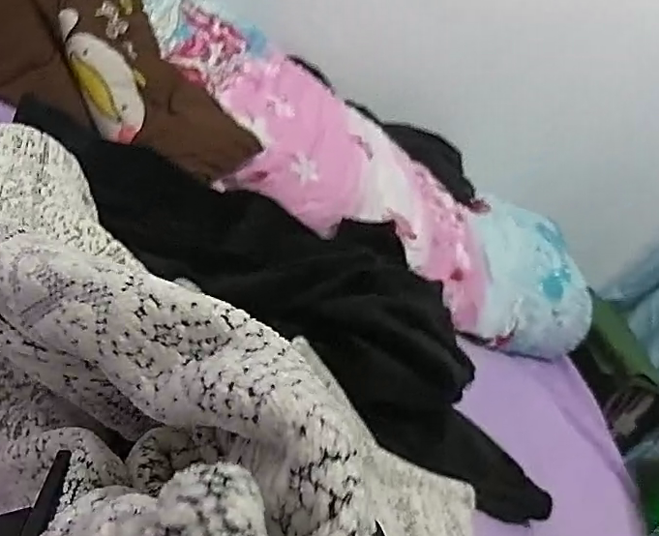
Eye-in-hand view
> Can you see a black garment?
Yes.
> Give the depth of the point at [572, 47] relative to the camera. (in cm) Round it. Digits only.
131
